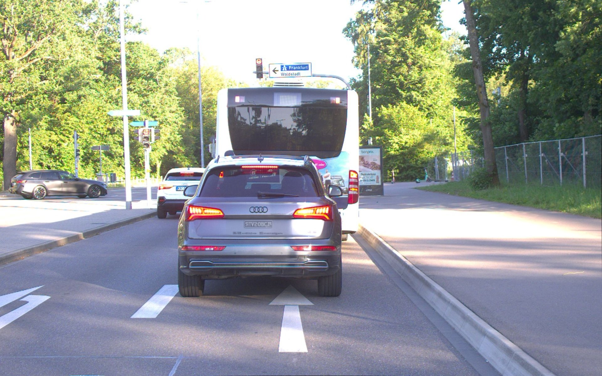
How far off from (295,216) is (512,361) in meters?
4.17

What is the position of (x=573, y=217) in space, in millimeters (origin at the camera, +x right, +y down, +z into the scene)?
(6178, 743, 24180)

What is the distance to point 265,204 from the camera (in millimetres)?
11625

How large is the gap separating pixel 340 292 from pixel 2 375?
511 cm

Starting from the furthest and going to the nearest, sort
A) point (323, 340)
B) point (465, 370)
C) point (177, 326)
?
point (177, 326), point (323, 340), point (465, 370)

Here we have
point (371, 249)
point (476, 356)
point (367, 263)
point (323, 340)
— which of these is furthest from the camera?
point (371, 249)

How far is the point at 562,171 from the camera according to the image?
153 feet

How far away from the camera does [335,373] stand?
312 inches

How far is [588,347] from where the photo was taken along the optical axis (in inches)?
311

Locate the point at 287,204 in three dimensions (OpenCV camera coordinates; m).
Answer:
(-0.12, 0.22, 11.73)

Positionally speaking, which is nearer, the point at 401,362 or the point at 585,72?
the point at 401,362

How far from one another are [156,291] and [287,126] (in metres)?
6.28

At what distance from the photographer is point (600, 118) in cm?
3980

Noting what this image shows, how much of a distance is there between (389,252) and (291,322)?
816 centimetres

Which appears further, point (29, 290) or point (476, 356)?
point (29, 290)

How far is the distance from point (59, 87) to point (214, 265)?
65.7m

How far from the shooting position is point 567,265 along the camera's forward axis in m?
13.8

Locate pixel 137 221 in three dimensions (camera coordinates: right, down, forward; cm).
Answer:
(-440, 101, 2926)

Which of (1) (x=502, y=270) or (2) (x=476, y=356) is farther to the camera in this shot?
(1) (x=502, y=270)

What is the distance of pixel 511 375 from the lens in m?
7.76

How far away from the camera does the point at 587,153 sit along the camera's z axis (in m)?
40.5

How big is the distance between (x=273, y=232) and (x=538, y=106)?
4885cm

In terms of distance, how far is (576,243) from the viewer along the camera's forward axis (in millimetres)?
17030
